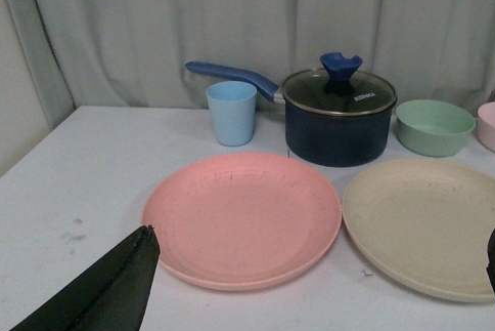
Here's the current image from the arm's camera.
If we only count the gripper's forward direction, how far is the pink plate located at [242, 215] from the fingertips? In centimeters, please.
Around 30.5 cm to go.
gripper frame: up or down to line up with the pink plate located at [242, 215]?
To aim directly at the pink plate located at [242, 215], the end effector must shift, in its own frame, down.
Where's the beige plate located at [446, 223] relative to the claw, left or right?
That's right.
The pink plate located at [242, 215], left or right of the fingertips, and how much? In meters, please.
0.049 m to the left, more or less.
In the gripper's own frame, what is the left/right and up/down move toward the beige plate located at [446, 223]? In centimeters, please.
Shift 19.1 cm to the right and 24.9 cm down.
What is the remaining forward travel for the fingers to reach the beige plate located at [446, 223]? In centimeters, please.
Estimated 28.8 cm.
